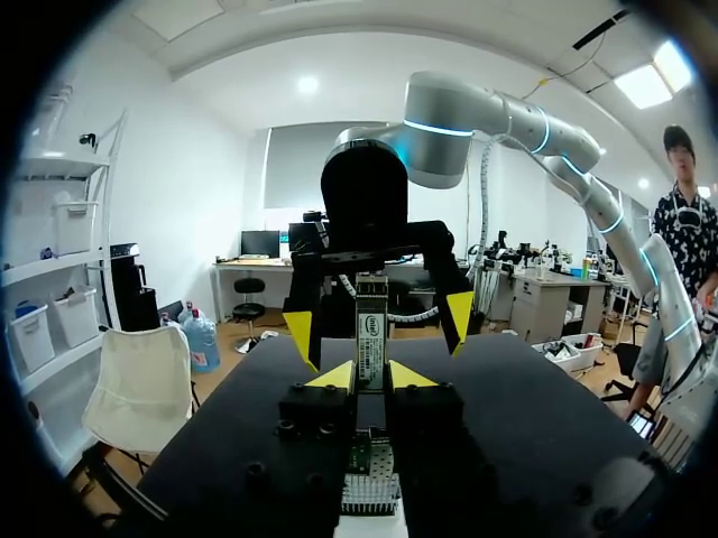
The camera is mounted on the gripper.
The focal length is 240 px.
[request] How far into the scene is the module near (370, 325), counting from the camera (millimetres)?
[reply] 109 mm
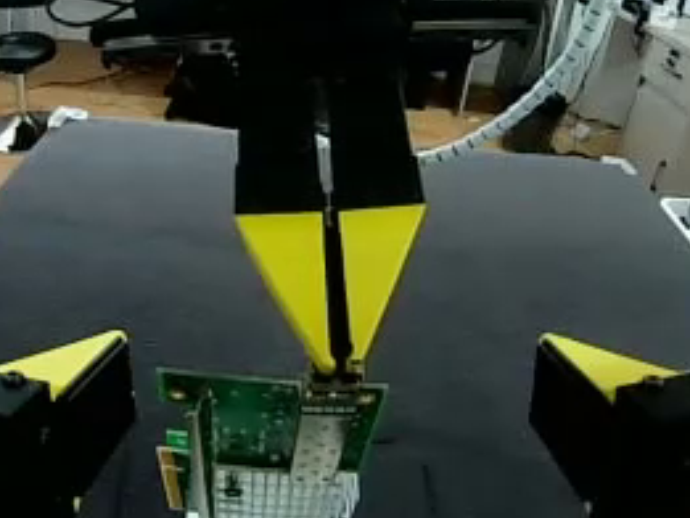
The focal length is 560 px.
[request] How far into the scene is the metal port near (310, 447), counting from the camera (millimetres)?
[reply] 172 mm
